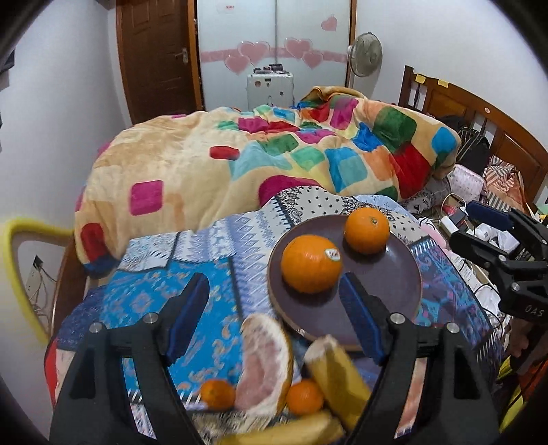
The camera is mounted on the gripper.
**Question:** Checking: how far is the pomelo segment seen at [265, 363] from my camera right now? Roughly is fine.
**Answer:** Approx. 163 mm

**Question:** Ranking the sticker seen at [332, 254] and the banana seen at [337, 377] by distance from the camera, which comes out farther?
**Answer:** The sticker

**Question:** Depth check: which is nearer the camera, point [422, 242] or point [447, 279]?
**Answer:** Point [447, 279]

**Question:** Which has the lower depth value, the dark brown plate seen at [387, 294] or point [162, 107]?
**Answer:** The dark brown plate seen at [387, 294]

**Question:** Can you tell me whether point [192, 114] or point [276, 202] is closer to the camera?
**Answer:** Point [276, 202]

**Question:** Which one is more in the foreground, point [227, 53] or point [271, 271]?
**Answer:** Point [271, 271]

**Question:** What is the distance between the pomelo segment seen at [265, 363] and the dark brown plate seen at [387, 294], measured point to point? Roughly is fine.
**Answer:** Approx. 162 mm

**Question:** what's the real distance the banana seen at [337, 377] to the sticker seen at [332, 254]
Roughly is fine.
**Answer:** Approx. 120 mm

